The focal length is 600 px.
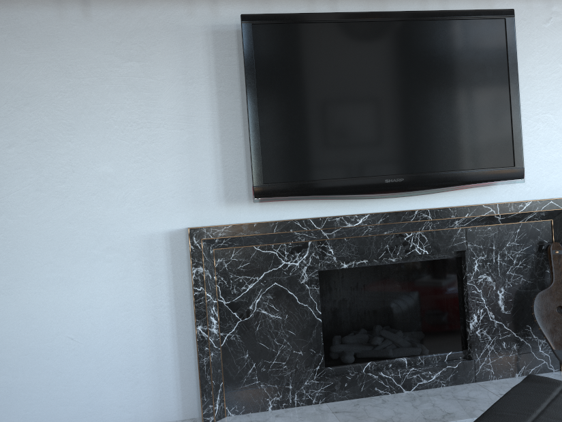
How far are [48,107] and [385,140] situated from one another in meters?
1.33

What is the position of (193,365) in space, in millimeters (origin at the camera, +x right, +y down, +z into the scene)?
(-353, 620, 2428)

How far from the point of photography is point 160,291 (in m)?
2.40

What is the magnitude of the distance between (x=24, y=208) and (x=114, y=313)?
1.73 ft

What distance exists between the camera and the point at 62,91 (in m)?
2.31

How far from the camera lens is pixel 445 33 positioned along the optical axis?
2476mm

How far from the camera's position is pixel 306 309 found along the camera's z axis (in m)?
2.48

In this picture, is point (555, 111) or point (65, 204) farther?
point (555, 111)

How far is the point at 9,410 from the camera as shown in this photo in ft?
7.55

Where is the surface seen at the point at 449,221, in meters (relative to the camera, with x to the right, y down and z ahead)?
(0.71, 0.05, 2.55)

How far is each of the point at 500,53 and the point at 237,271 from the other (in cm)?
142

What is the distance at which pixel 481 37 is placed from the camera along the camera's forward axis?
251cm

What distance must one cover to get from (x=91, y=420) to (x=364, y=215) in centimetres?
135

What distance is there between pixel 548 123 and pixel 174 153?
1.66 metres

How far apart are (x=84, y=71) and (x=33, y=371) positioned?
3.84ft

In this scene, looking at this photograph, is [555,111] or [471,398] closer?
[471,398]

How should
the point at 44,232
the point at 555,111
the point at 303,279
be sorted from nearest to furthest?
the point at 44,232 < the point at 303,279 < the point at 555,111

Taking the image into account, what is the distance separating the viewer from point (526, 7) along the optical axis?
2671mm

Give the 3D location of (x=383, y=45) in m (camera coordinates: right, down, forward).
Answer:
(0.41, -0.67, 2.43)

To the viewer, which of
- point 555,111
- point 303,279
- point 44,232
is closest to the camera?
point 44,232

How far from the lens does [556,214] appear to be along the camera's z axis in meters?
2.66

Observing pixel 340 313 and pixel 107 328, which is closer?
pixel 107 328

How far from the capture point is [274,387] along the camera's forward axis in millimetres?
2459
